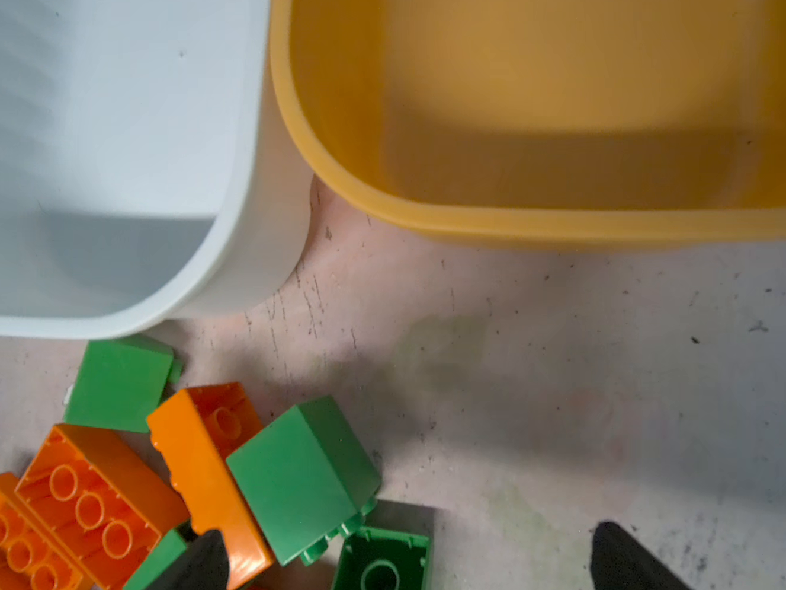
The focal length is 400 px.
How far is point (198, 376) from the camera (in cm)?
17.6
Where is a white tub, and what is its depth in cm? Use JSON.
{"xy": [70, 176], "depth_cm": 19.1}
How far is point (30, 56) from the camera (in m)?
0.184
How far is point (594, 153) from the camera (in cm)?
14.9
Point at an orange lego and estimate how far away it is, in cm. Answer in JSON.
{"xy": [105, 504], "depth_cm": 15.7}
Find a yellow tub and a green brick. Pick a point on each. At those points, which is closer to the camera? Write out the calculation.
Yellow tub: at (520, 95), depth ~ 15.5 cm
Green brick: at (302, 470), depth ~ 13.1 cm
Depths: 13.1 < 15.5
Closer: green brick
